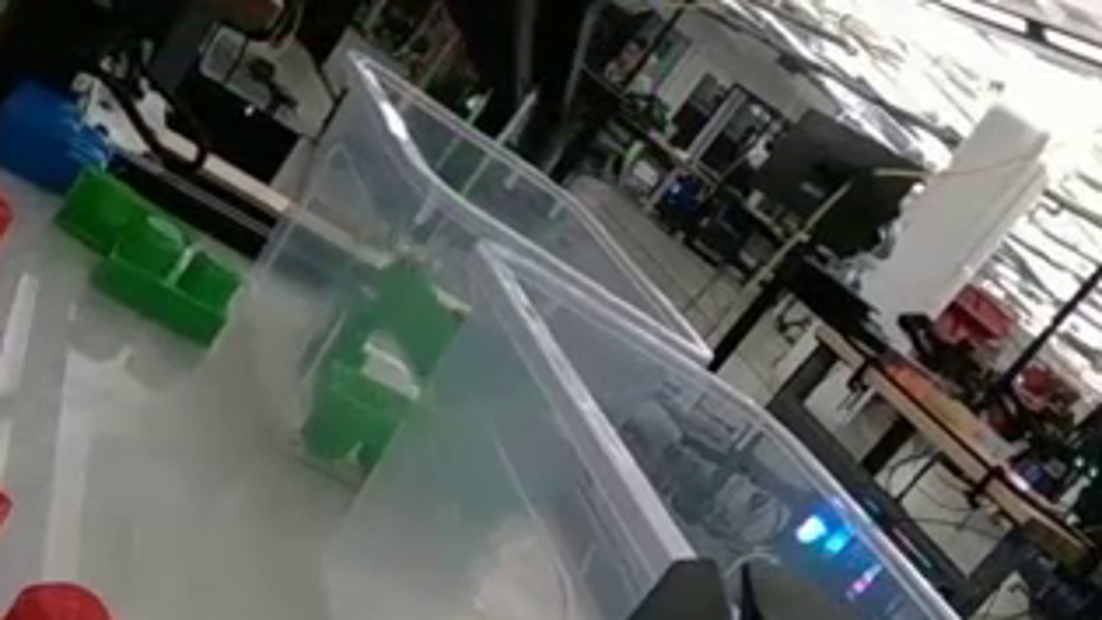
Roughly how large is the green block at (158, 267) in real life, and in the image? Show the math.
True size ~ 6.0 cm
Endpoints: (117, 244), (227, 305)
Size in the image = sqrt((227 - 117)**2 + (305 - 244)**2) = 126 px
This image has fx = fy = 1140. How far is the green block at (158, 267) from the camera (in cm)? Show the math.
Depth = focal length * true size / size in the image = 1140 * 6.0 / 126 = 54.3 cm
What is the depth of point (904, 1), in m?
5.52
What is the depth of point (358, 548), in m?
0.46
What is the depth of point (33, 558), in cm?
35.7
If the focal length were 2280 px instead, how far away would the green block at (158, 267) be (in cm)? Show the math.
Depth = focal length * true size / size in the image = 2280 * 6.0 / 126 = 108.6 cm
